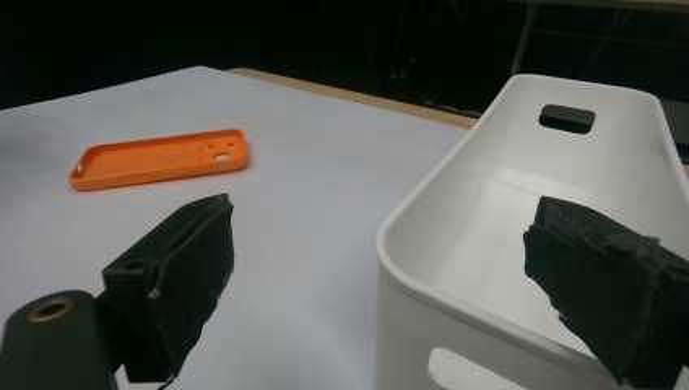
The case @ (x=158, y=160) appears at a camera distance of 352 millimeters.
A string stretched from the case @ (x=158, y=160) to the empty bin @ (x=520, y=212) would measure 340 millimeters.
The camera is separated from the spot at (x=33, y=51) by 850 millimeters.
